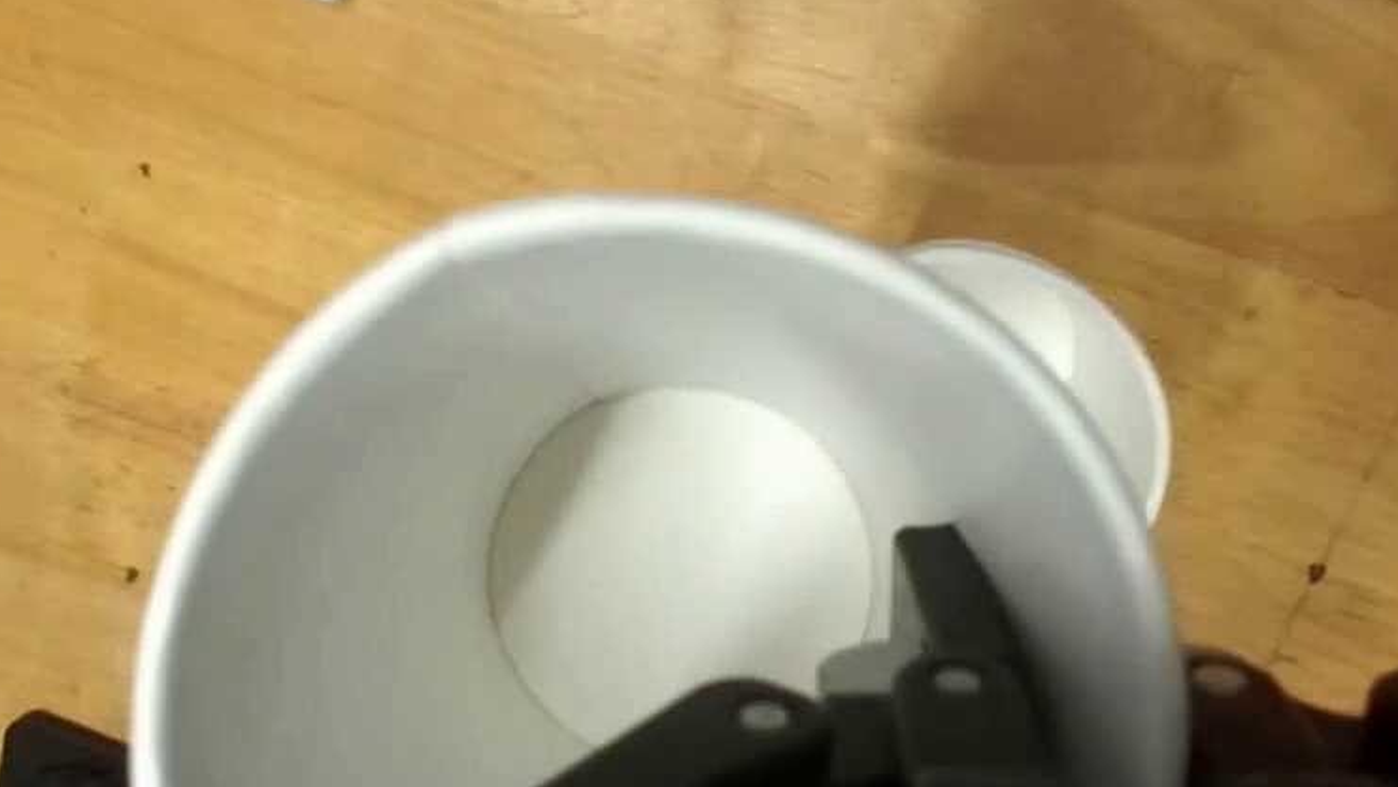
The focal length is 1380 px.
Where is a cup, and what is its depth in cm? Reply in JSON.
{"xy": [568, 470], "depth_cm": 21.4}
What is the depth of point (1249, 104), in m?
0.38
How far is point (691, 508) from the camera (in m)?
0.21
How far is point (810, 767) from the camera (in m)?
0.12
